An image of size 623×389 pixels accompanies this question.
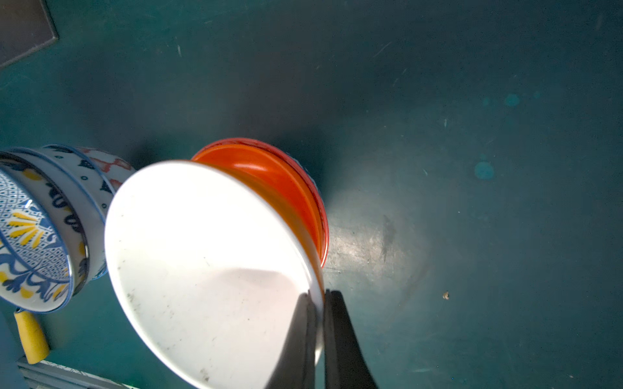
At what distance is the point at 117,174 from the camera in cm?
18.8

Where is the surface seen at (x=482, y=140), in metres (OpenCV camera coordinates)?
(0.123, -0.031, 0.156)

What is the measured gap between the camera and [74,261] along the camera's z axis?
0.154 meters

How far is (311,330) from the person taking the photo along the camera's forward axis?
2.91 inches

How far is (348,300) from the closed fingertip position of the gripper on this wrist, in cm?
13.8

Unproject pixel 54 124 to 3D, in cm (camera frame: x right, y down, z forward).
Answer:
(-30.5, -6.9, 25.9)

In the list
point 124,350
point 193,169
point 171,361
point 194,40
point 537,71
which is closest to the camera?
point 193,169

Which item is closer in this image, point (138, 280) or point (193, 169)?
point (193, 169)

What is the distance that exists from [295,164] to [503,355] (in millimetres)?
240

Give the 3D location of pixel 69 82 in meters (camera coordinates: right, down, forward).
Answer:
(-0.263, -0.106, 0.237)

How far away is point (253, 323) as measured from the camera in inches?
4.90

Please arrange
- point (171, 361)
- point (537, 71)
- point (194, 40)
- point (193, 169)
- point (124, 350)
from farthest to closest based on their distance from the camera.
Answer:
point (124, 350) > point (194, 40) > point (537, 71) > point (171, 361) > point (193, 169)

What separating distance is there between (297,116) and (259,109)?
36 millimetres

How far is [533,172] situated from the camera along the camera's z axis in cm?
15.3

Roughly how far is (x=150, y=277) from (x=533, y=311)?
27.9 cm

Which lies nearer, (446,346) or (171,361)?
(171,361)

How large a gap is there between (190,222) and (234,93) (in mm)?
120

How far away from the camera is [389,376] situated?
227 mm

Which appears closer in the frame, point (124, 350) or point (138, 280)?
point (138, 280)

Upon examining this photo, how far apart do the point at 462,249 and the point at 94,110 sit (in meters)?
0.386

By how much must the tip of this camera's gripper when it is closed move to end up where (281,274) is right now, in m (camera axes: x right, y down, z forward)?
(-0.022, -0.002, 0.037)

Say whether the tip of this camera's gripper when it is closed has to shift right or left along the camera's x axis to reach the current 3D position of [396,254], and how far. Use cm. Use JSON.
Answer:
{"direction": "right", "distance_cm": 7.1}

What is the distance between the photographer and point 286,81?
0.588 feet

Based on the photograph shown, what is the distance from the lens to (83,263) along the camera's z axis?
16.1cm

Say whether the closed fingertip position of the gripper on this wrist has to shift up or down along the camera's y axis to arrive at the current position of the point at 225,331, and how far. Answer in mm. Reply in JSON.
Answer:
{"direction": "down", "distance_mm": 25}

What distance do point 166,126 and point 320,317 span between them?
227mm

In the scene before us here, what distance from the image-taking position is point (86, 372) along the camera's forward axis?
1.294 feet
